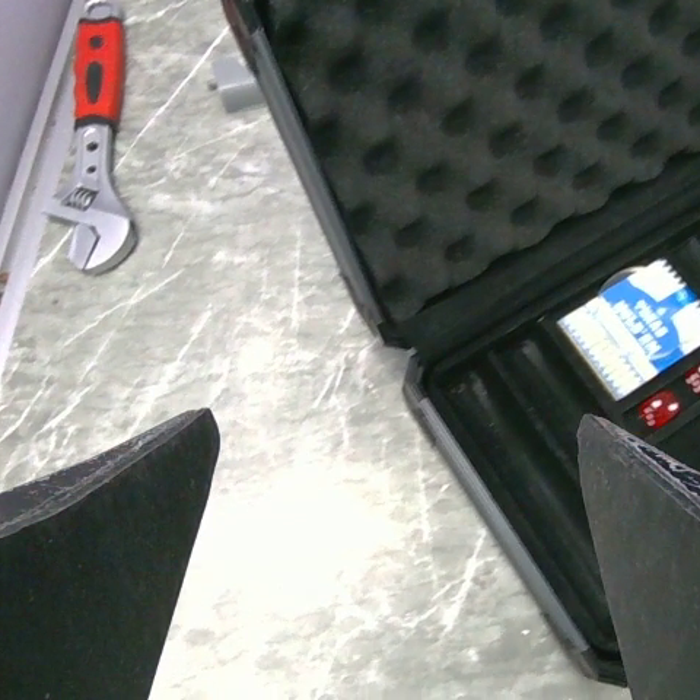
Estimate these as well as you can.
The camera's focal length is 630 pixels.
The along-axis distance from the fingertips to the red-handled wrench at (85, 203) works out to 29.1 cm.
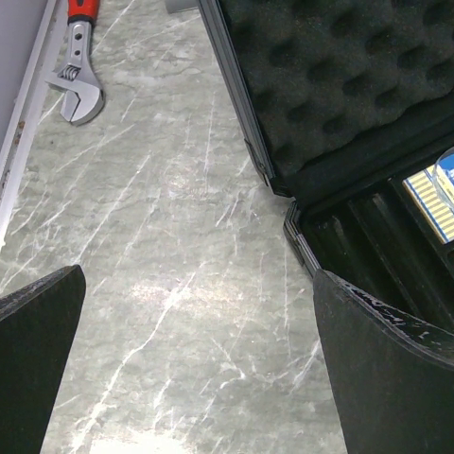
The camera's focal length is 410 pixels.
The along-axis distance from the fingertips to the red-handled wrench at (74, 79) works out to 32.4 cm.
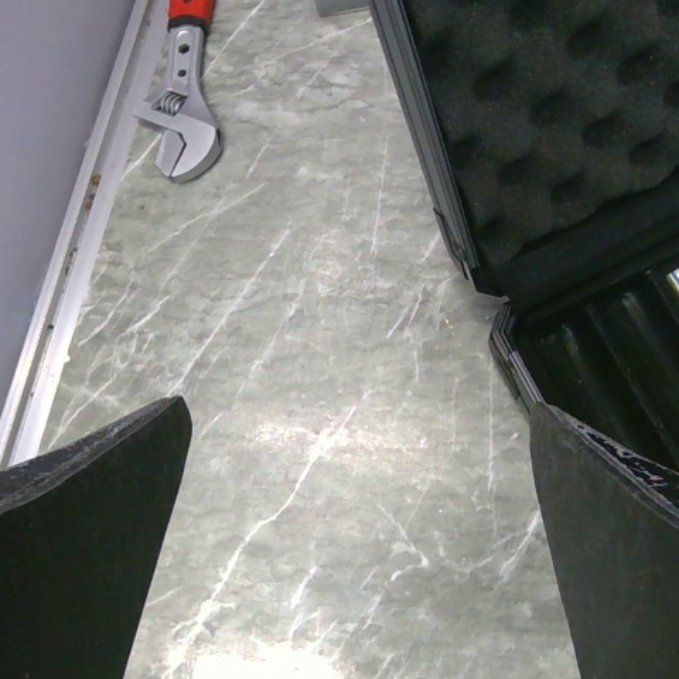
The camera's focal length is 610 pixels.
The along-axis distance from the fingertips to the red-handled wrench at (177, 113) works out to 32.5 cm.
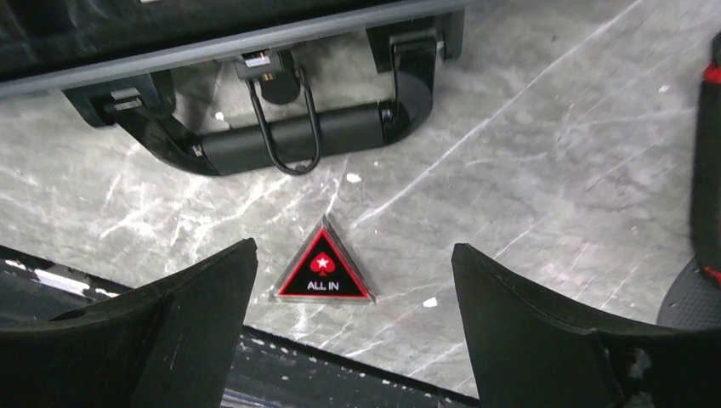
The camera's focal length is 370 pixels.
The along-axis distance from the fingertips to the triangular token works out to 3.2 cm.
